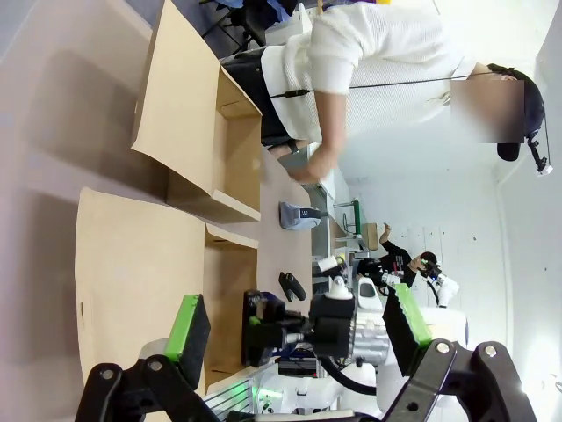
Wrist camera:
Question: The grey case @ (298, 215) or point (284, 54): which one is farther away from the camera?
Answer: grey case @ (298, 215)

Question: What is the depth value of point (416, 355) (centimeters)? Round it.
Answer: 10

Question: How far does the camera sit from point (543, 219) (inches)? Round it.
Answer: 91

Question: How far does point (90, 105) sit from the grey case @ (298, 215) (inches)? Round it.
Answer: 29

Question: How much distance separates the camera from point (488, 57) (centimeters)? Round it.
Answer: 216

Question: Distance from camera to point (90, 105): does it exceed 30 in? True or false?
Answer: false

